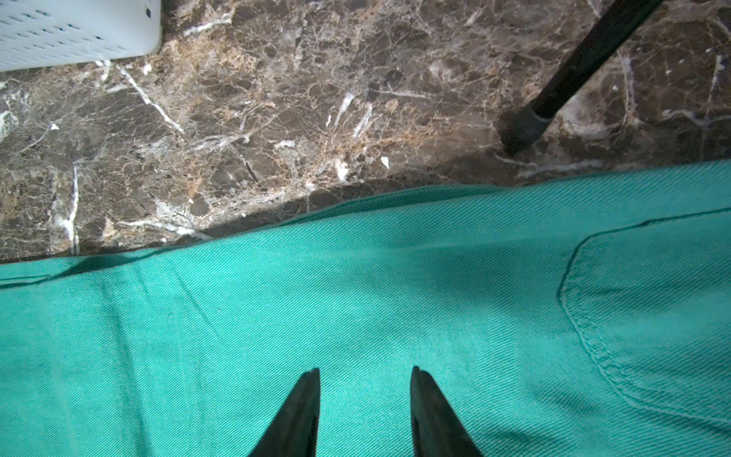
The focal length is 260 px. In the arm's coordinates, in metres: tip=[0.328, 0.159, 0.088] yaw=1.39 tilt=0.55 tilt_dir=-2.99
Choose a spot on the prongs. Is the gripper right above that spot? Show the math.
Prongs: pixel (299, 415)
Spot straight below the gripper: (384, 325)
Gap right in the image ≈ -0.013 m
Gap up in the image ≈ 0.002 m
Image right, in the arm's axes = (cos(yaw), sin(yaw)) = (cos(1.39), sin(1.39)) = (0.180, 0.984)
Image up, in the arm's axes = (-sin(yaw), cos(yaw)) = (-0.984, 0.180)
Move = gap right · image right + gap up · image up = -0.013 · (0.180, 0.984) + 0.002 · (-0.984, 0.180) = (-0.004, -0.012) m
Goal = tip + move = (0.328, 0.159) + (-0.004, -0.012) = (0.324, 0.147) m
Length of the move = √((-0.004)² + (-0.012)²) = 0.013 m
Lined up (within 0.02 m)? 0.013 < 0.02, so yes
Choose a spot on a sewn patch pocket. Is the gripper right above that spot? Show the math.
Sewn patch pocket: pixel (653, 316)
Spot straight below the gripper: (384, 325)
Gap right in the image ≈ 0.137 m
Gap up in the image ≈ 0.015 m
Image right, in the arm's axes = (cos(yaw), sin(yaw)) = (cos(1.39), sin(1.39)) = (0.180, 0.984)
Image up, in the arm's axes = (-sin(yaw), cos(yaw)) = (-0.984, 0.180)
Move = gap right · image right + gap up · image up = 0.137 · (0.180, 0.984) + 0.015 · (-0.984, 0.180) = (0.010, 0.138) m
Goal = tip + move = (0.328, 0.159) + (0.010, 0.138) = (0.338, 0.297) m
Length of the move = √(0.010² + 0.138²) = 0.138 m
Lined up (within 0.02 m)? 0.138 ≥ 0.02, so no
